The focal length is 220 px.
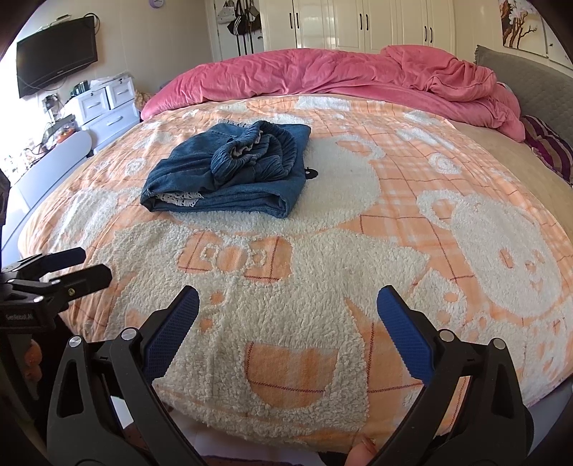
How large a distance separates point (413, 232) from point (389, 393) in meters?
0.144

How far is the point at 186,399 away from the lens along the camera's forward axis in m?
0.108

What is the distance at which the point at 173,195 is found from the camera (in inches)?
8.81

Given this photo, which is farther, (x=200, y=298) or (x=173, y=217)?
(x=173, y=217)

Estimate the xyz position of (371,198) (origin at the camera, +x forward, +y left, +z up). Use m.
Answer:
(0.232, -0.094, 0.034)

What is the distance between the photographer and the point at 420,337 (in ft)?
0.209

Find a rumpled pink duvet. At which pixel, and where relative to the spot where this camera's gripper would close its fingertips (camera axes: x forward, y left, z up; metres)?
(323,75), offset (0.548, -0.137, 0.616)

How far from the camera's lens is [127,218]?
0.236 meters

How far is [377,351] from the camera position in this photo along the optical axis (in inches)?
4.60

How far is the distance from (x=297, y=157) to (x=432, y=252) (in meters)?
0.194

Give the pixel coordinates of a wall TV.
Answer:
(58, 50)

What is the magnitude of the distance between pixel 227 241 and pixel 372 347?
5.88 inches

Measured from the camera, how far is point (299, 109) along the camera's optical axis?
1.709ft

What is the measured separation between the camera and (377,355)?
11.5 cm

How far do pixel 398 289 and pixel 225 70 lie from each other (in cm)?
95.6

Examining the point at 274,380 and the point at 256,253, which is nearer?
the point at 274,380

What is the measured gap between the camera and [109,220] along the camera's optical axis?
9.41 inches

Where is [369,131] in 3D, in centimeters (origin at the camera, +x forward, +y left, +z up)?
(38.1, -16.3, 19.1)

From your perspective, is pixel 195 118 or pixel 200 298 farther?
pixel 195 118
